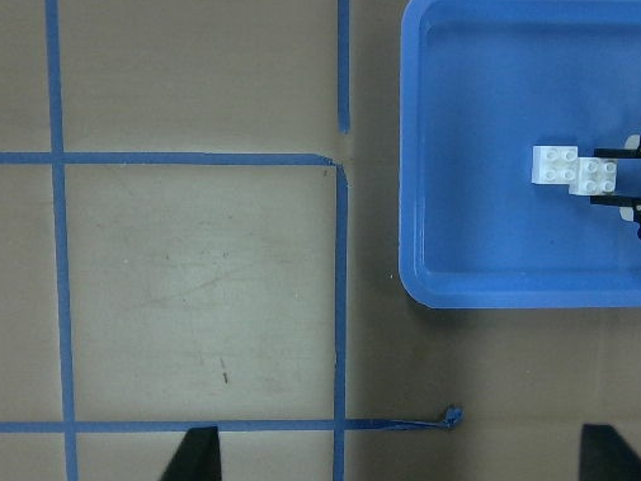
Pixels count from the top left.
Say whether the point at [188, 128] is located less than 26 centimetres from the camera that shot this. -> no
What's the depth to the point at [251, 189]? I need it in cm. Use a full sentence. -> The depth of the point at [251, 189] is 51.1 centimetres.
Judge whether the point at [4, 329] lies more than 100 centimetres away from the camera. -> no
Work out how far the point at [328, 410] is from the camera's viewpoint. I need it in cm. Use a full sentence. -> The point at [328, 410] lies at roughly 54.0 centimetres from the camera.
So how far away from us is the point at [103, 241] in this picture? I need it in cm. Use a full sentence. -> The depth of the point at [103, 241] is 52.0 centimetres.
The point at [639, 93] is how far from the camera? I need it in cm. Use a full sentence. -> The point at [639, 93] lies at roughly 49.1 centimetres from the camera.
